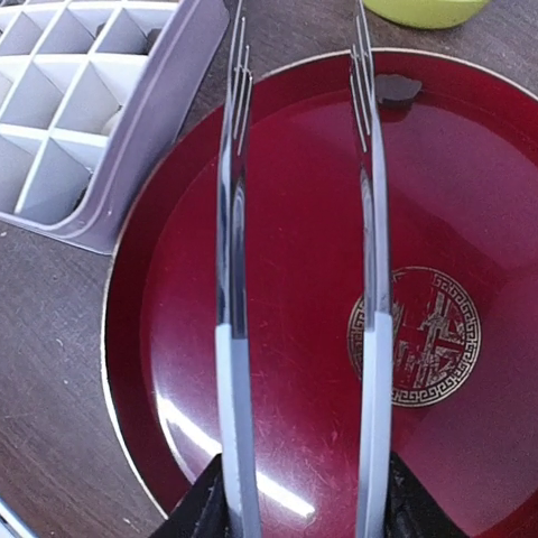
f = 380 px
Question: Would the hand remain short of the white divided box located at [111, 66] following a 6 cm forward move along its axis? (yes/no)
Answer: Yes.

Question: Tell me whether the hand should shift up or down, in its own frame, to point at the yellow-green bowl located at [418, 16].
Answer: Up.

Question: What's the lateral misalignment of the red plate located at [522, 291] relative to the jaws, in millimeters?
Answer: Right: 118 mm.

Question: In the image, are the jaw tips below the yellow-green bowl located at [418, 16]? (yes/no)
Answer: Yes.

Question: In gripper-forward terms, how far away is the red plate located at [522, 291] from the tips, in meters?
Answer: About 0.099 m.

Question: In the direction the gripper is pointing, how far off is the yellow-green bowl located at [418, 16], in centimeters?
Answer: About 16.6 cm.

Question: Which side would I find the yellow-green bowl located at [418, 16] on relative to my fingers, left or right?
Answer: Right.

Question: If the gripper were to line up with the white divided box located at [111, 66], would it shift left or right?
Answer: Left.

